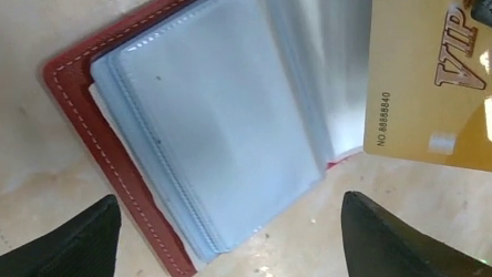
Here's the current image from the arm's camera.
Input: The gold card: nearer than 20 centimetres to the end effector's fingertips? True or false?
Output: True
